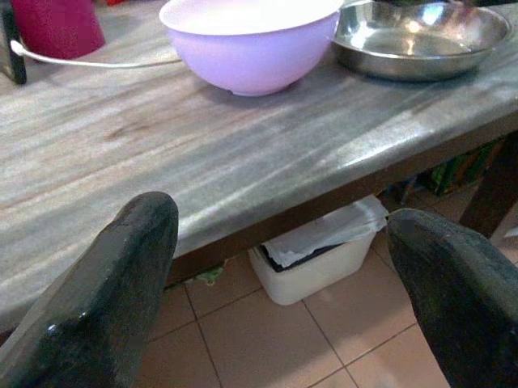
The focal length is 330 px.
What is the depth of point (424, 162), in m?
0.242
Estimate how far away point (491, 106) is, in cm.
24.1
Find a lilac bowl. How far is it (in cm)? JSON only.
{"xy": [247, 45], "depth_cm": 21.5}
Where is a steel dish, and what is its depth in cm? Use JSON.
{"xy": [421, 36], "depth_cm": 32.8}
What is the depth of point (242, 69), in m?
0.233
